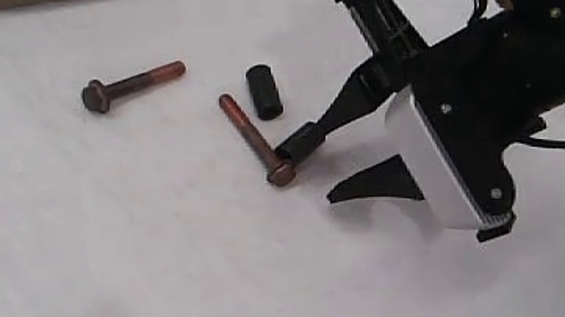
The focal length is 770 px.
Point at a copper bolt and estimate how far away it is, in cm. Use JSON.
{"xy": [280, 174], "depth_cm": 48.8}
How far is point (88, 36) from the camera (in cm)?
50.9
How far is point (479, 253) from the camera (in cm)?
52.5
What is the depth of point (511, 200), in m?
0.369
